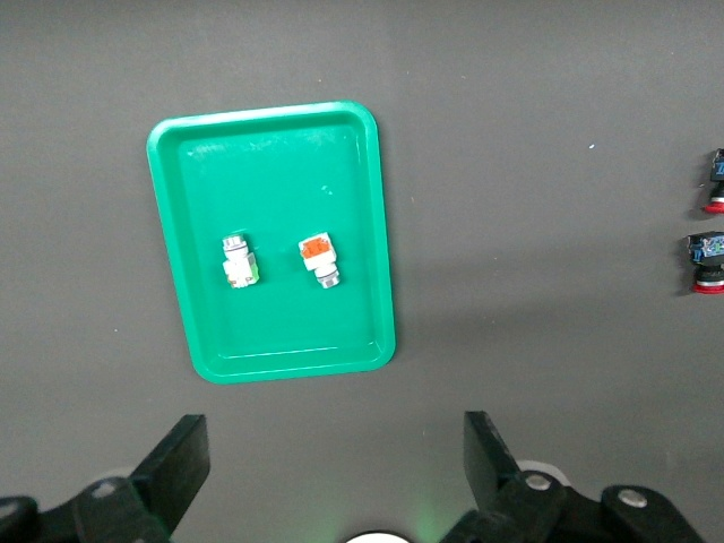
**Question:** Range to the spot at (605, 387), in cm? Roughly is fine.
**Answer:** 62 cm.

**Question:** Does the gap between the lens and the spot at (76, 238) exceed 40 cm?
**Answer:** Yes.

**Question:** Would you say the spot at (549, 44) is behind the spot at (367, 375), depth-wise, from the camera's view?
**Answer:** No.

**Question:** The spot at (127, 206) is how far from the camera, in cm? Roughly is fine.
**Answer:** 54 cm.

